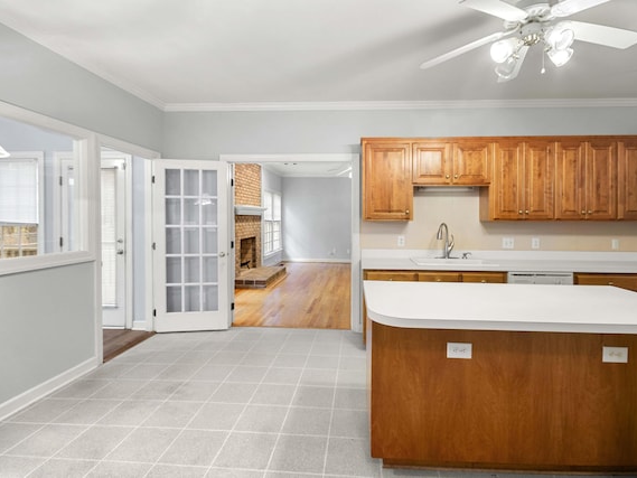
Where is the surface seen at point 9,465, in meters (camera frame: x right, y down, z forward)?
(-1.63, 1.20, 2.00)

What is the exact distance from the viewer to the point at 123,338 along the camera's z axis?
163 inches

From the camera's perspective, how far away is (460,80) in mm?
3527

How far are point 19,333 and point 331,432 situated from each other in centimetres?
223

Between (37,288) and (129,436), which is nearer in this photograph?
(129,436)

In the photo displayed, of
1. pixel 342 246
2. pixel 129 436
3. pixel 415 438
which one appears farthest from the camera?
pixel 342 246

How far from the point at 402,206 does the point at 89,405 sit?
3201 mm

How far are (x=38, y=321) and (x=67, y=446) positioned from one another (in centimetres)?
103

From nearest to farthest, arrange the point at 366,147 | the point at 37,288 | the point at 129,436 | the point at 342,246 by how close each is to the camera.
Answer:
the point at 129,436
the point at 37,288
the point at 366,147
the point at 342,246

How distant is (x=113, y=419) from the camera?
8.06ft

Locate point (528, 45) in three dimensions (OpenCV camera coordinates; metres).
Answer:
(1.12, -1.03, 2.00)

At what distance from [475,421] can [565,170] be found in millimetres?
3069

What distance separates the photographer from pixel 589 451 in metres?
1.81

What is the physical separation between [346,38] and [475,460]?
9.13ft

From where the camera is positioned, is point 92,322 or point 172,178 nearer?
point 92,322

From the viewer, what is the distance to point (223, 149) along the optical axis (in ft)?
14.6

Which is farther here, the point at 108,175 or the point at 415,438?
the point at 108,175

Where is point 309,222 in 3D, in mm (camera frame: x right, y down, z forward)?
(-257, -486, 10915)

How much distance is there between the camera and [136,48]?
2972mm

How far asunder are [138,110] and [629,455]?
4667 millimetres

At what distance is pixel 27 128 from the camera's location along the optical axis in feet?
11.2

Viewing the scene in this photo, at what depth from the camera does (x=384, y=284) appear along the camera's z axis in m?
2.49

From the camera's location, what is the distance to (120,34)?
274 centimetres
